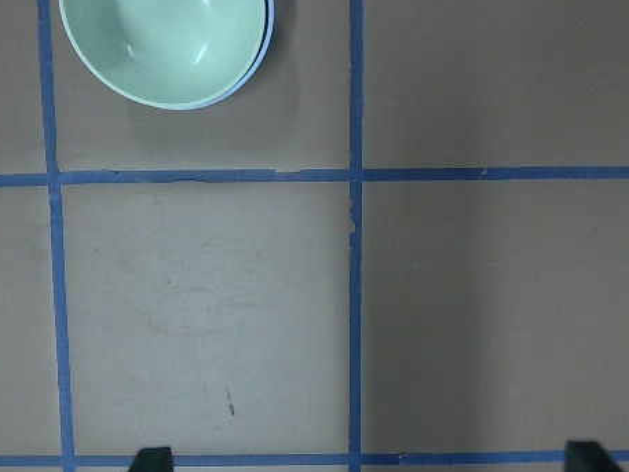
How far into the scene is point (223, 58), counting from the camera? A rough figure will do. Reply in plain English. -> About 477 millimeters from the camera.
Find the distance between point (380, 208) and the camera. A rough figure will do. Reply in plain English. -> It's about 513 millimeters away.
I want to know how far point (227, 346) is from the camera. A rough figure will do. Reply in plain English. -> The depth is 528 millimeters.
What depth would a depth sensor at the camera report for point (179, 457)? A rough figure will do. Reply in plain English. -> 541 millimeters or so.
